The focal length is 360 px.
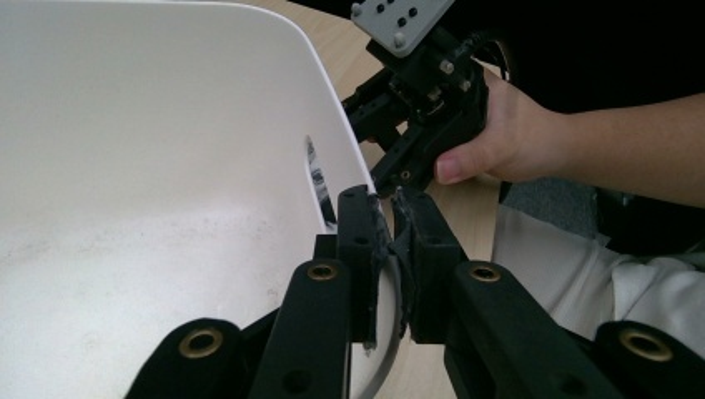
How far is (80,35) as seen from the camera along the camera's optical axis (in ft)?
0.58

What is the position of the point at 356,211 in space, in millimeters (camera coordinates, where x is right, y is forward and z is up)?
(1, 95, -3)

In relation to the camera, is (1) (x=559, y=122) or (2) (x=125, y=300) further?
(1) (x=559, y=122)

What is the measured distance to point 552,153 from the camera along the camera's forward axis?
0.25 meters

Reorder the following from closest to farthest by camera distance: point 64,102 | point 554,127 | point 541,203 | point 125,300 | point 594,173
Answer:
point 64,102 → point 125,300 → point 554,127 → point 594,173 → point 541,203

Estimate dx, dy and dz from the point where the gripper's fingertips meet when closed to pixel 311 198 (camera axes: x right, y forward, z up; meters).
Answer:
(-0.034, 0.101, 0.008)

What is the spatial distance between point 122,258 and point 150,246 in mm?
18

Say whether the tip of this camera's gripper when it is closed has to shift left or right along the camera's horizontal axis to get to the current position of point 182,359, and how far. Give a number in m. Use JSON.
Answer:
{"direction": "left", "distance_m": 0.036}

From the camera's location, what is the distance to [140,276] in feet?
0.76

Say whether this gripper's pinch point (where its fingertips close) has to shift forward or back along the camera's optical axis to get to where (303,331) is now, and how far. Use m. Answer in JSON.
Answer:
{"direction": "back", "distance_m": 0.056}

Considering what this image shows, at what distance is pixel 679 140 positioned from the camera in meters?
0.26

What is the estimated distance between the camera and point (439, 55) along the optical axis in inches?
7.55

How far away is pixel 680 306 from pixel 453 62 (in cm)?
28.0

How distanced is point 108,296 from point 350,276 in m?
0.22

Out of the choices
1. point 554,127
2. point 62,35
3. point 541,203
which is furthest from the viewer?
point 541,203

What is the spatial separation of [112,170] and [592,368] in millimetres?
262

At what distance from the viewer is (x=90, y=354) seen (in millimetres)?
203

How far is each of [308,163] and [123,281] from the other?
0.14 metres

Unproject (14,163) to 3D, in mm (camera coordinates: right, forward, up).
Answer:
(-193, 204, 21)

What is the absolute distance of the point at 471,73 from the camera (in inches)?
7.71

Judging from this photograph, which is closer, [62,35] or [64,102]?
[62,35]

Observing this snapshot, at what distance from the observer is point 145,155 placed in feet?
0.75

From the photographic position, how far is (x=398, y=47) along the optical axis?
7.47 inches

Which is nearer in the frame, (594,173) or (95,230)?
(95,230)

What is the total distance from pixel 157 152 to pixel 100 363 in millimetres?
127

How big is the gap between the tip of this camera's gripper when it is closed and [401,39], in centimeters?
11.8

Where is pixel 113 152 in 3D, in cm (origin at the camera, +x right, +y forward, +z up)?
(-14.8, 22.3, 3.0)
